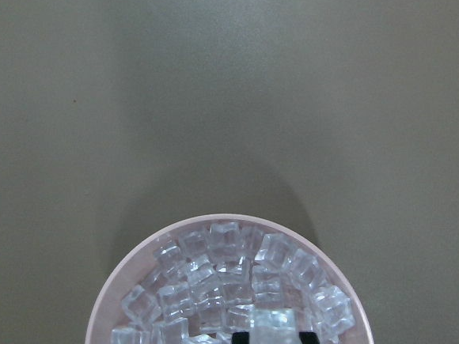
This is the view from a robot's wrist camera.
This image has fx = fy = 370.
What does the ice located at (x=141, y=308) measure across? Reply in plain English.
I'd put it at 3.0 centimetres.
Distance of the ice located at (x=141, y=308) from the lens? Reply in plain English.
About 29.2 centimetres.
